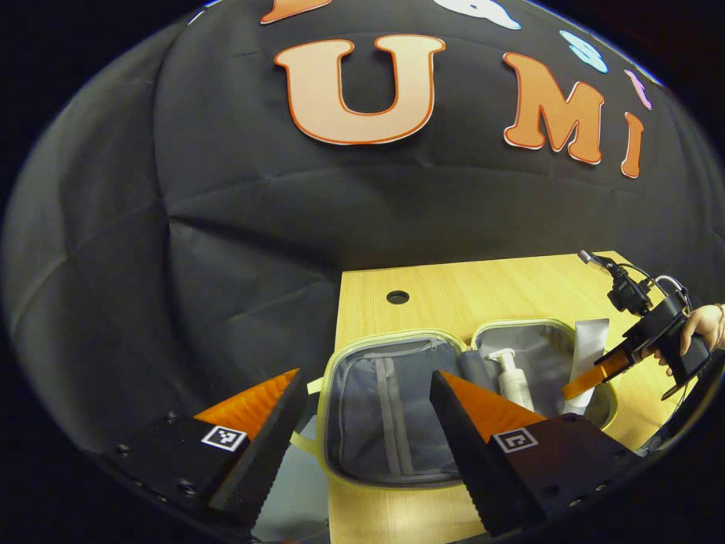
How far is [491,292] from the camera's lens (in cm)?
58.8

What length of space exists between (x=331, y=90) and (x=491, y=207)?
477 mm

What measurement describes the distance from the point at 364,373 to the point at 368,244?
1.211 ft

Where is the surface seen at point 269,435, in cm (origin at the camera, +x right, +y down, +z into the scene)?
(-3.9, 7.6, 7.7)

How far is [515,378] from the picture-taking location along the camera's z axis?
1.015ft

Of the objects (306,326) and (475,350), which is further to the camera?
(306,326)

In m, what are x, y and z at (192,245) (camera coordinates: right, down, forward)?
(-0.431, -0.077, 0.524)

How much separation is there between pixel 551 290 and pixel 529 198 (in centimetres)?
29.7

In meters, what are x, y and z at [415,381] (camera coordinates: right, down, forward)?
(0.081, 0.193, 0.348)

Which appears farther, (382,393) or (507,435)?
(382,393)

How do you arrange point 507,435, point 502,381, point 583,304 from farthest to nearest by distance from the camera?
point 583,304 → point 502,381 → point 507,435

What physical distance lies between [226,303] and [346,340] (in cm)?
35.9

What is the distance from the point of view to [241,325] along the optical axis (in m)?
0.642

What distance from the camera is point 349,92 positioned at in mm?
350

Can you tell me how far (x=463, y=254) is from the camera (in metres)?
0.674

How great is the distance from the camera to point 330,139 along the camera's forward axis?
421mm

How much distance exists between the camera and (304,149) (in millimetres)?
440

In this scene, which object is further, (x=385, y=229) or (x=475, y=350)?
(x=385, y=229)

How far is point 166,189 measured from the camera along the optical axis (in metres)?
0.440

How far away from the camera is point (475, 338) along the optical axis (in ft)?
1.256

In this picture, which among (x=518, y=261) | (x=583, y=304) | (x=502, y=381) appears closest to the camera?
(x=502, y=381)

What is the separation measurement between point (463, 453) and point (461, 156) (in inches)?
21.97

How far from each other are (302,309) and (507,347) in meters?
0.550
